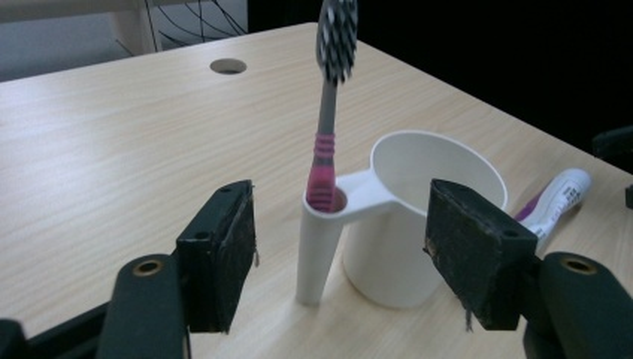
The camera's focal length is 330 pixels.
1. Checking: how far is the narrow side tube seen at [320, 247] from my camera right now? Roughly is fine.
16 centimeters
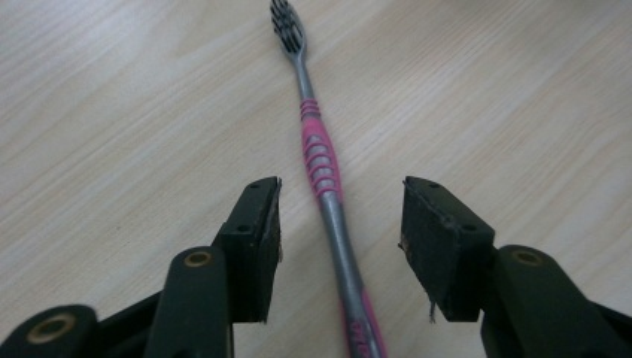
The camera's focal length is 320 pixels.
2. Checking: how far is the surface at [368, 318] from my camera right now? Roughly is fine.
12 centimeters
